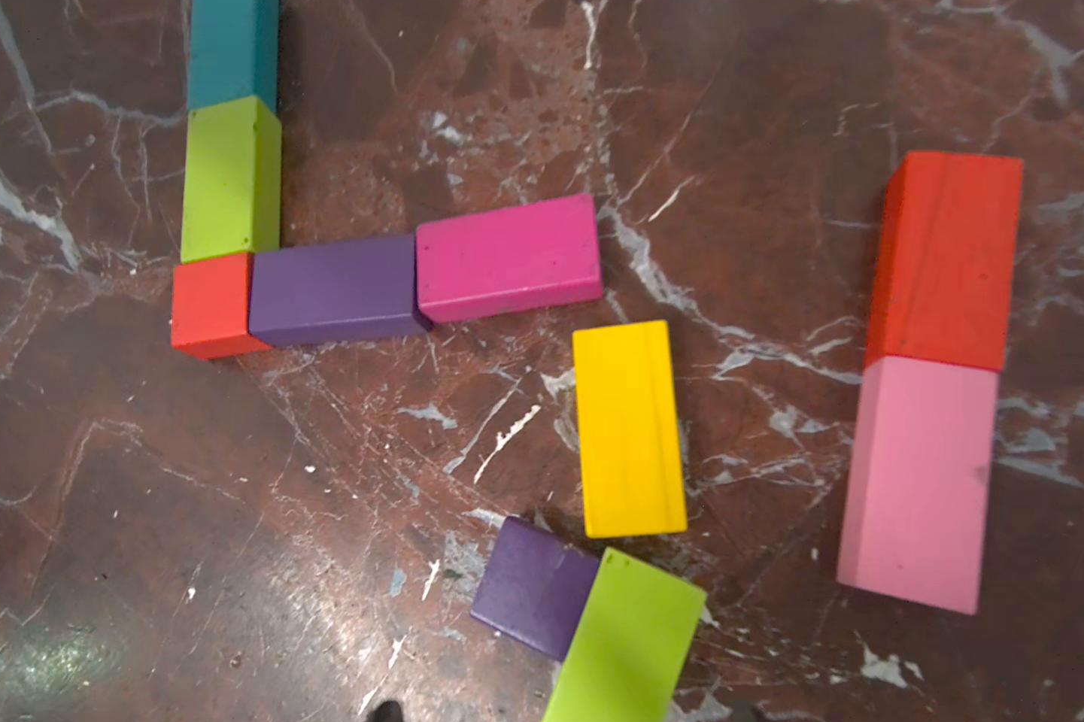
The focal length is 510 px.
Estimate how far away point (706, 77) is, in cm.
17.9
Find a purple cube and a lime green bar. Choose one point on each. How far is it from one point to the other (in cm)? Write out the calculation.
Purple cube: pixel (541, 572), depth ≈ 14.7 cm
Lime green bar: pixel (620, 669), depth ≈ 13.9 cm
Offset across the image ≈ 3.2 cm
Depth offset = 14.7 - 13.9 = 0.8 cm
Total distance = sqrt(offset across the image^2 + depth offset^2) = sqrt(3.2^2 + 0.8^2) = 3.3 cm
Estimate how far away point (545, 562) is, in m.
0.147
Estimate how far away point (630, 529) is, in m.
0.145
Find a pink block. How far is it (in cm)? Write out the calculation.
Pixel: (912, 541)
Edge pixels: (905, 599), (937, 363)
Span in pixels = sqrt((937 - 905)^2 + (599 - 363)^2) = 238 px
Real span ≈ 6.0 cm
Depth = focal length * real span / span in pixels = 510 * 6.0 / 238 = 12.9 cm
